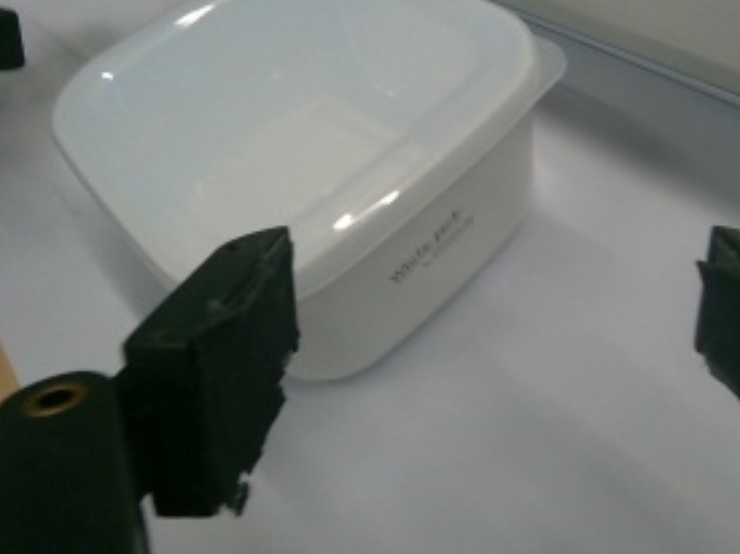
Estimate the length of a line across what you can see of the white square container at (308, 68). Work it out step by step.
True size ≈ 12.6 cm
Opposite edges: (195, 0), (469, 273)
Apparent size = √((469 - 195)² + (273 - 0)²) = 387 px
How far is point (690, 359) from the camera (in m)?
0.16
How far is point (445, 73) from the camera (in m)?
0.15
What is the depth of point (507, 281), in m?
0.19
